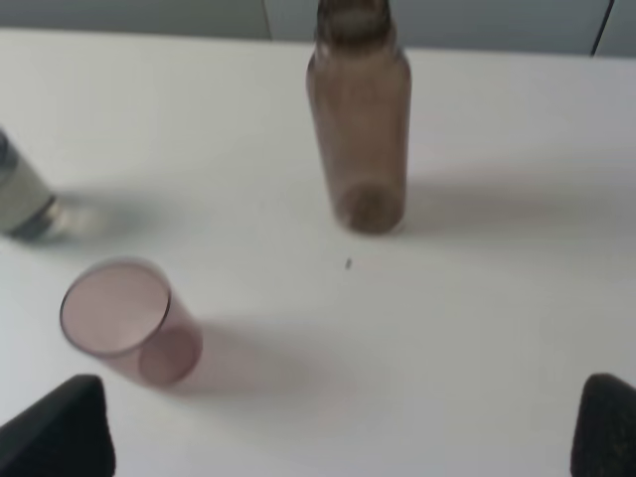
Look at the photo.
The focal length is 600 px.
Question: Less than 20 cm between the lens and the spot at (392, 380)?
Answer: nope

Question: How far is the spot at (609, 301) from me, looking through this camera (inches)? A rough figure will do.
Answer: The camera is 18 in from the spot at (609, 301).

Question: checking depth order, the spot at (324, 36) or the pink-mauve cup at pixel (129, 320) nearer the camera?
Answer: Should be the spot at (324, 36).

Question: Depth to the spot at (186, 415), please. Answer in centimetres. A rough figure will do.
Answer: About 43 cm from the camera.

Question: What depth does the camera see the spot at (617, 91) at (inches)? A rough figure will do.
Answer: 23 in or so.

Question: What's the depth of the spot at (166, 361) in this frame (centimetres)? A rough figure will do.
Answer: The spot at (166, 361) sits about 40 cm away.

